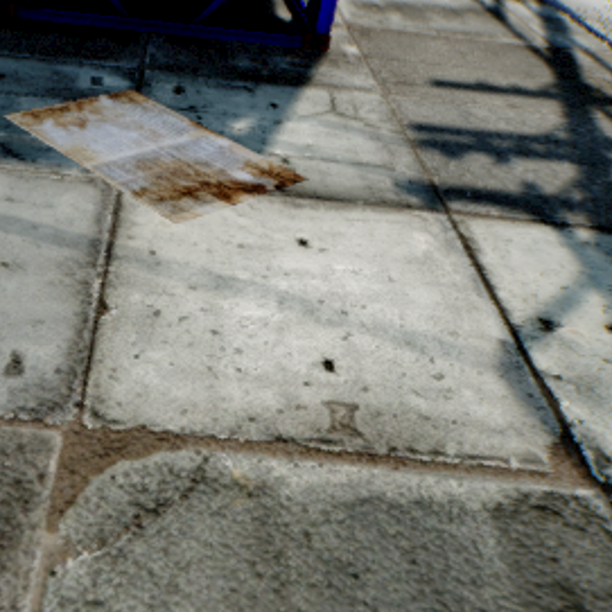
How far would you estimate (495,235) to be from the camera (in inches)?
173

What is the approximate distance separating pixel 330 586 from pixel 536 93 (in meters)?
5.58

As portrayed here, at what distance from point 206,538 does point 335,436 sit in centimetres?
71

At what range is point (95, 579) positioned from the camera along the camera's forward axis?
194 centimetres

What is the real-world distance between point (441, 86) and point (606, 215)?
2.17m

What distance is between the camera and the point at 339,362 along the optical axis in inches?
122

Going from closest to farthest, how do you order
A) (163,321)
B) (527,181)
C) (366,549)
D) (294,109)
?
(366,549) → (163,321) → (527,181) → (294,109)

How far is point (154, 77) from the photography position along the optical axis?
222 inches

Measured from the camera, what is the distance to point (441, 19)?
28.1 feet

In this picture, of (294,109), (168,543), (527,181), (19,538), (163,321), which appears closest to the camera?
(19,538)

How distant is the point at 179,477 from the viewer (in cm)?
235

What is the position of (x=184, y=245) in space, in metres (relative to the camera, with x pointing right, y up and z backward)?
(-0.62, 0.29, -3.65)

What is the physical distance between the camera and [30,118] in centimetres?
460

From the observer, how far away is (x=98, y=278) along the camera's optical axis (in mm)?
3245

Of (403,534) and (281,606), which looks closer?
(281,606)

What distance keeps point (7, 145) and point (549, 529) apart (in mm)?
3507

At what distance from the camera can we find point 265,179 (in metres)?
4.47

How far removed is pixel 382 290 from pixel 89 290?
1405mm

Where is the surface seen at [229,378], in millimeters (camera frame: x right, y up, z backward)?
(-311, -293, -2855)

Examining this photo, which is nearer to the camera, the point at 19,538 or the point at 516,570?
the point at 19,538

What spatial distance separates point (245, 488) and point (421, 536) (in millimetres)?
586

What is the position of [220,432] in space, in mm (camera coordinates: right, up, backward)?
(-315, -463, -2584)

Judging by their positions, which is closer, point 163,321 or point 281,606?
point 281,606
